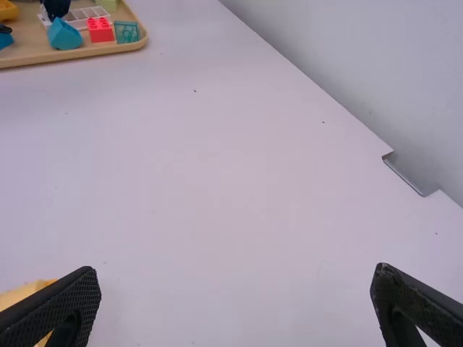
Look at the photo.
How far apart are the jaw tips and the block at 65,37?
(A) 43 centimeters
(B) 26 centimeters
A
Am I supposed to move up or down in my camera frame to point at the toy at 127,34?
(A) up
(B) down
A
How much more must the gripper move forward for its fingers to be level with the toy at 127,34?
(A) 40 centimeters
(B) 21 centimeters
A
Give the lateral move that would center the gripper on the toy at 127,34.
(A) left by 16 centimeters
(B) right by 16 centimeters
A
